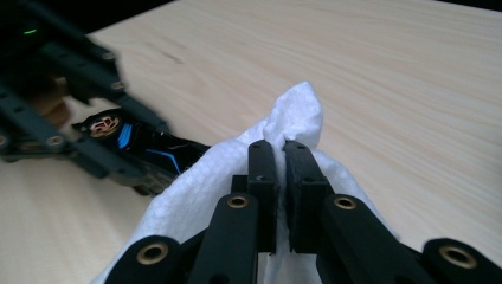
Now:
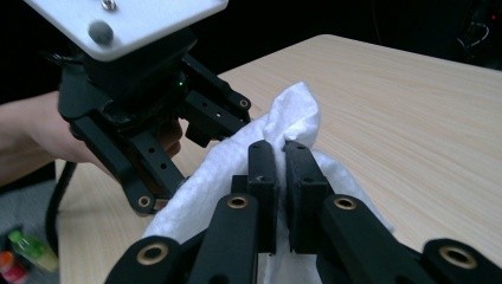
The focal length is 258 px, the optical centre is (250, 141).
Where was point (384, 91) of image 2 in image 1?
[318, 23]
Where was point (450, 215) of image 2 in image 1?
[373, 136]
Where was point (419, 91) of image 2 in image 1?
[353, 21]
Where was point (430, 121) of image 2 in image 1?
[361, 49]
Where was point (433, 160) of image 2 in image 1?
[362, 85]
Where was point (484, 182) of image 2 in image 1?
[407, 102]
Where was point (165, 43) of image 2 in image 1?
out of view
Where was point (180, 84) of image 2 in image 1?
moved
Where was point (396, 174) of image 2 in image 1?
[323, 102]
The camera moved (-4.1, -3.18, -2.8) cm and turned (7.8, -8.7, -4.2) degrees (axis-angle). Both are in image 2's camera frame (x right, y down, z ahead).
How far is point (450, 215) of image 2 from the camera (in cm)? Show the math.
Same point in image 1: (373, 136)
Lens distortion: small
Without the rotation = (373, 136) rotated by (-7.8, 8.7, 4.2) degrees = (425, 184)
Shift in y = 184 - 215 = -31 px
Pixels from centre = 184 - 141 = 43 px
Depth = (focal length · move down - pixels from centre · move ahead) / shift = (258 · (-3.18) - 43 · (-2.8)) / (-31) = (-820.44 - (-120.4)) / (-31) = -700.04 / (-31) = 22.6 cm
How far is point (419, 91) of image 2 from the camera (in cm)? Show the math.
Same point in image 1: (353, 21)
Lens distortion: small
Without the rotation = (353, 21) rotated by (-7.8, 8.7, 4.2) degrees = (403, 63)
Shift in y = 63 - 91 = -28 px
Pixels from centre = 63 - 141 = -78 px
Depth = (focal length · move down - pixels from centre · move ahead) / shift = (258 · (-3.18) - (-78) · (-2.8)) / (-28) = (-820.44 - 218.4) / (-28) = -1038.84 / (-28) = 37.1 cm
